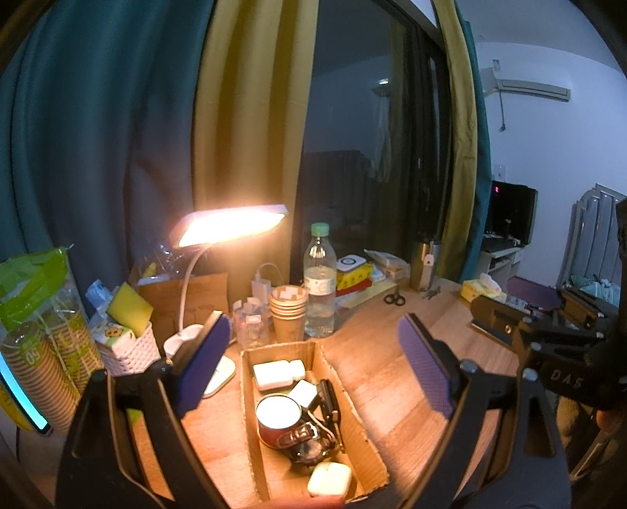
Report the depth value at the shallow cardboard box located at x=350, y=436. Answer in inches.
9.1 in
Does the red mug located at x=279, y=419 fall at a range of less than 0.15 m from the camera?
no
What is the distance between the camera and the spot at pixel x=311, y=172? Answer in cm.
73.8 cm
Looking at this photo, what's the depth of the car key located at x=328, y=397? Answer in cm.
28.2 cm
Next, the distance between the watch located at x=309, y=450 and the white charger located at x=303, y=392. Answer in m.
0.093 m
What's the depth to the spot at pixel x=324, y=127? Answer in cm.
76.4 cm
